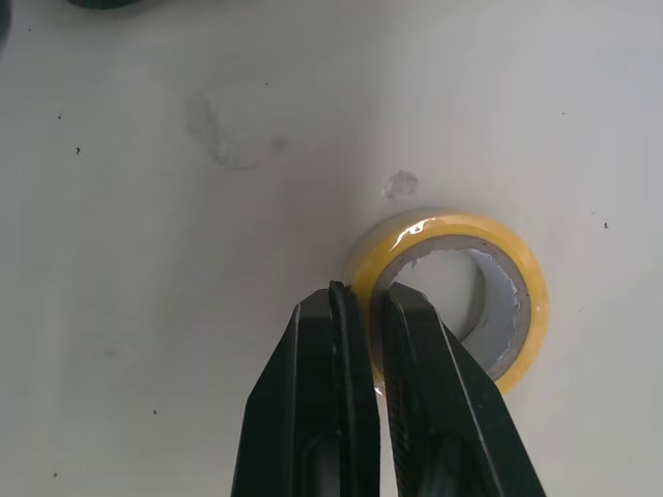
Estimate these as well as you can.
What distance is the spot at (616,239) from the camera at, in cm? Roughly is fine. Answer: About 11 cm.
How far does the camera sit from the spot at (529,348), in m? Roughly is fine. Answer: About 0.10 m.
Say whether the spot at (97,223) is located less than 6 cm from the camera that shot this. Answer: No.
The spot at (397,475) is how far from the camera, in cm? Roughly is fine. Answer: About 8 cm.
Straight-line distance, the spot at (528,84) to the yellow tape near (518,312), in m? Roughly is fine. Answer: About 0.06 m.
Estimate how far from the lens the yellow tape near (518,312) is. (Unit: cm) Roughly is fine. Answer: About 10 cm.
